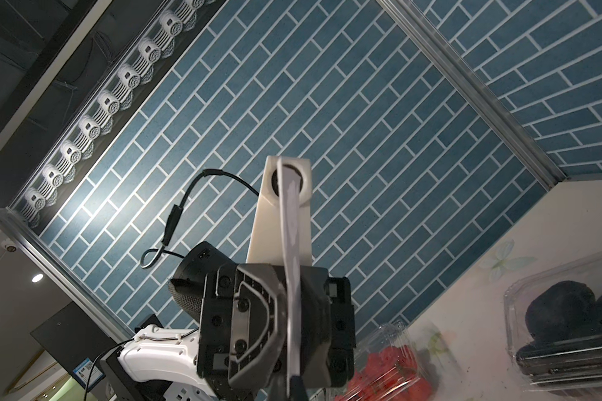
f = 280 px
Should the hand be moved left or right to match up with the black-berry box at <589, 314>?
right
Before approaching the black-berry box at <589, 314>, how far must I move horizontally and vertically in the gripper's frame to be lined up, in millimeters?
356 to the right and 141 down
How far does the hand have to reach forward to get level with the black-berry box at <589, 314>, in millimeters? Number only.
189
